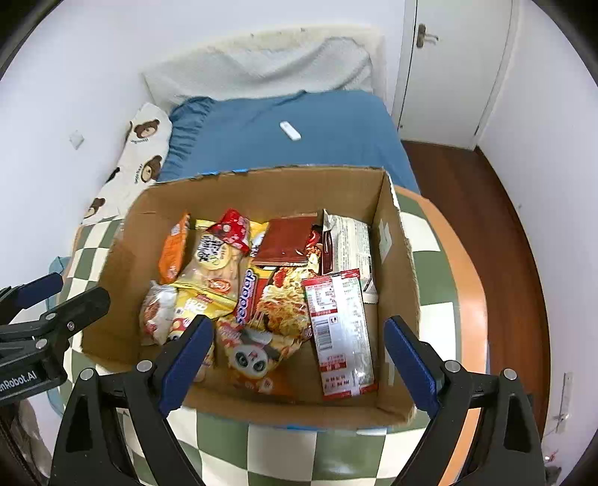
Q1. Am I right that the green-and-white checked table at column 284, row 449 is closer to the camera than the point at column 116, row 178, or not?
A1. yes

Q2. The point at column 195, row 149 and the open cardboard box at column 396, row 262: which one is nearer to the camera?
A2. The nearer one is the open cardboard box at column 396, row 262.

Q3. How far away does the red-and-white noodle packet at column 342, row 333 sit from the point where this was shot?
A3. Roughly 204 mm.

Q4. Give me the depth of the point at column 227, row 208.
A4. It's 293 mm away.

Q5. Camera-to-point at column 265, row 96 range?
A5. Approximately 1119 mm.

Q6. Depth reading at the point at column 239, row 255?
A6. The camera is 276 mm from the point at column 239, row 255.

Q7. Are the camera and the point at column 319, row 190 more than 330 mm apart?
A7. no

